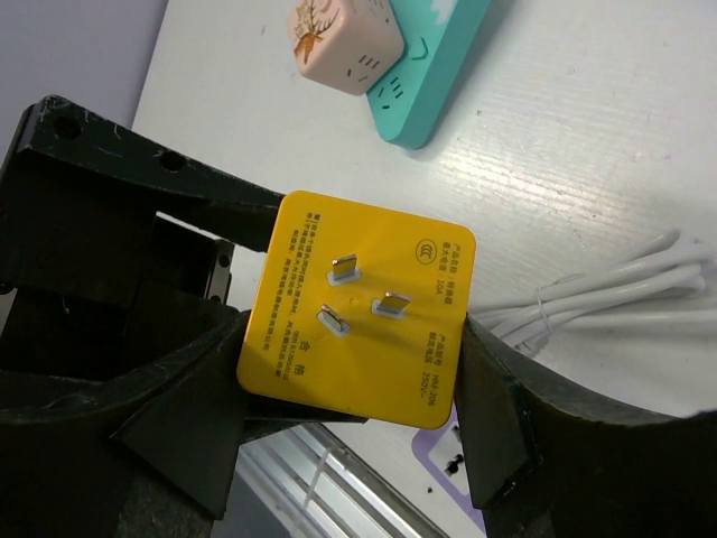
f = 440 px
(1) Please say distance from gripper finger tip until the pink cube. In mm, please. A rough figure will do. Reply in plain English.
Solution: 212 mm from the fingertips.
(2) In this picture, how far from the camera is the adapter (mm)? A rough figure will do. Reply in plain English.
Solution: The camera is 124 mm from the adapter.
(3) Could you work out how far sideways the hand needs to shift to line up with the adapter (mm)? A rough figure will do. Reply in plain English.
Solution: Looks like 3 mm to the right.
